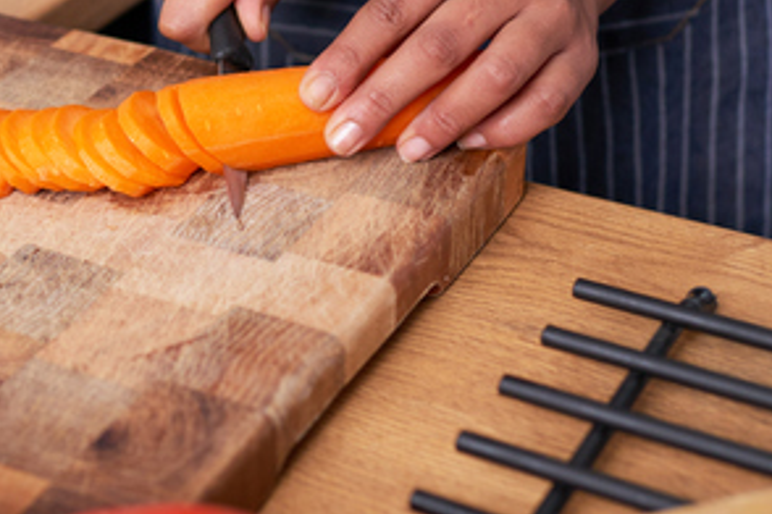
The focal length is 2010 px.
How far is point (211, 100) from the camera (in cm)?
86.7
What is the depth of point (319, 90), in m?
0.852
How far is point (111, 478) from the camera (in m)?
0.718
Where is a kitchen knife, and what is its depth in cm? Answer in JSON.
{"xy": [232, 64], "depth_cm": 91.6}
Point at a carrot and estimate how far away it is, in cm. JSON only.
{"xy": [153, 137], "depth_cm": 86.0}
